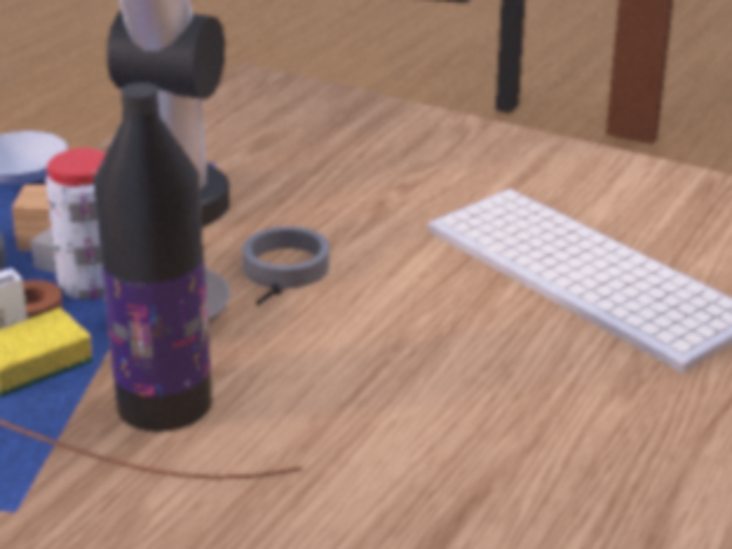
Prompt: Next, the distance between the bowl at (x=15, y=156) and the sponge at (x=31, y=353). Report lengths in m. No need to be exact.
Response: ~0.5 m.

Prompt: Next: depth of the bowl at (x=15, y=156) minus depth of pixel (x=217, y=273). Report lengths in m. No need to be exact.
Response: ~0.3 m.

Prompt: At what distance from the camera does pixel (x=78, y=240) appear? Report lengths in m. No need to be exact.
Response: ~1.3 m.

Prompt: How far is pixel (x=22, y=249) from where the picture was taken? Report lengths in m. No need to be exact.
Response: ~1.5 m.

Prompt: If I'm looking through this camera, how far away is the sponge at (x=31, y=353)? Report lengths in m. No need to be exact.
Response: ~1.3 m.

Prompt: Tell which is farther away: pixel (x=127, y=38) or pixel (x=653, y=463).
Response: Pixel (x=127, y=38).

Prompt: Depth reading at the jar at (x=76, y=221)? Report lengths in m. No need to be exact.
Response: ~1.3 m.

